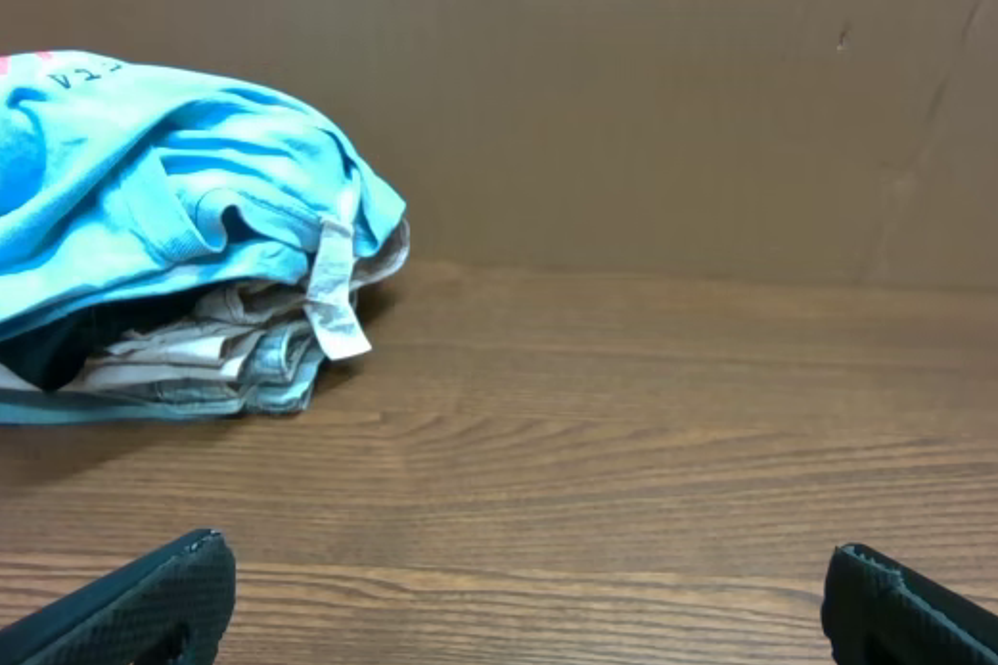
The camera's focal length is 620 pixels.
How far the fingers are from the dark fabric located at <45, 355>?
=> ~30.2 cm
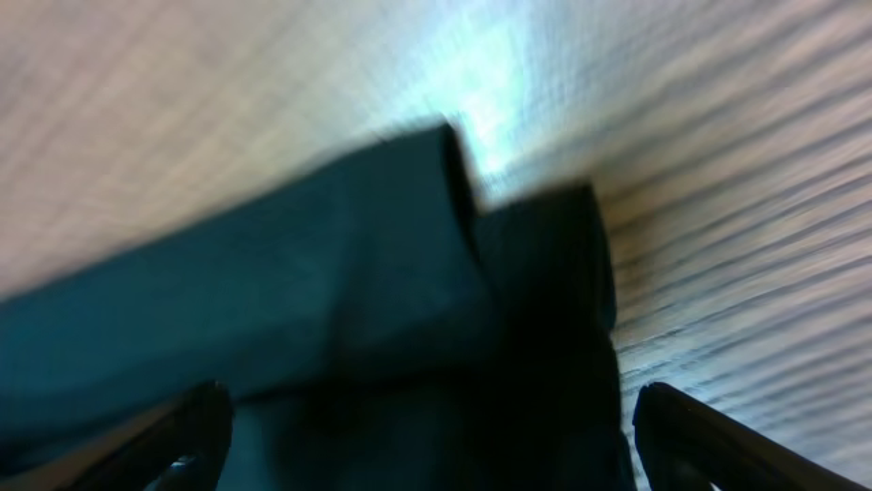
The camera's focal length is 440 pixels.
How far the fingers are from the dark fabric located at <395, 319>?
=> ~4.5 cm
